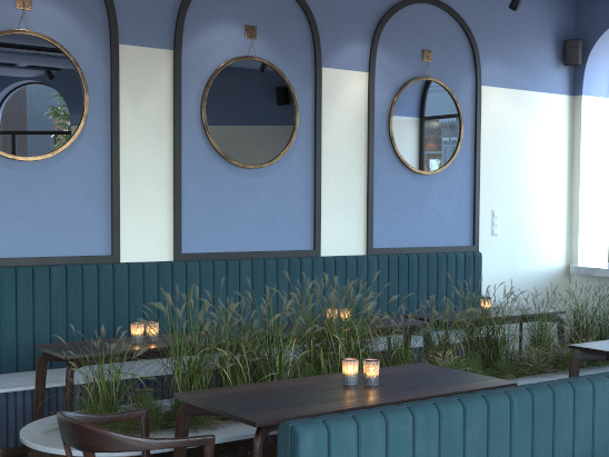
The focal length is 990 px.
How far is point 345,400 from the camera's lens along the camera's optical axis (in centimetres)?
418

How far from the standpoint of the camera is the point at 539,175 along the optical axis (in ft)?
31.1

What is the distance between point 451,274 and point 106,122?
134 inches

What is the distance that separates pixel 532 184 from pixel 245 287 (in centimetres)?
337

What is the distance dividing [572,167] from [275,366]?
5417 millimetres

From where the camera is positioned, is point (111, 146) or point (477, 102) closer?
point (111, 146)

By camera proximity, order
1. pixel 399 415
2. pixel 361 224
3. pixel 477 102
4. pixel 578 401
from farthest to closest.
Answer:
pixel 477 102 → pixel 361 224 → pixel 578 401 → pixel 399 415

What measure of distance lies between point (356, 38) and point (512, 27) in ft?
6.12

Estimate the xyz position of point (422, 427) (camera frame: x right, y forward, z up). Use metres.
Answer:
(0.38, 3.11, -0.64)

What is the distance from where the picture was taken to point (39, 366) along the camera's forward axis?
19.1 ft

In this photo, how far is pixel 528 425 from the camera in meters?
3.39

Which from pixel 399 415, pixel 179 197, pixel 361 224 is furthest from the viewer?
pixel 361 224

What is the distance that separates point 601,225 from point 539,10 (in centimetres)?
225

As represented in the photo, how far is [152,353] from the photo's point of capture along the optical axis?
5.86m

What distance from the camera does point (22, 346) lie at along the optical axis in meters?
6.66

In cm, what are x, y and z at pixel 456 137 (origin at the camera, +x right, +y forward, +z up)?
(137, 885, 82)

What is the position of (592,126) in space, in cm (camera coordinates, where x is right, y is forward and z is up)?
(290, 975, 103)

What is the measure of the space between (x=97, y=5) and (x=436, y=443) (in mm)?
4793

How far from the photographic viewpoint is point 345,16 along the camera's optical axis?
26.7 feet

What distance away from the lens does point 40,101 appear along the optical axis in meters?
6.76

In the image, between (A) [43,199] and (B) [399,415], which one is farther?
(A) [43,199]

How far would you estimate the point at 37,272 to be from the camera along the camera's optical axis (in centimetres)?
671

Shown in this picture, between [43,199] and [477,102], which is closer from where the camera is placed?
[43,199]
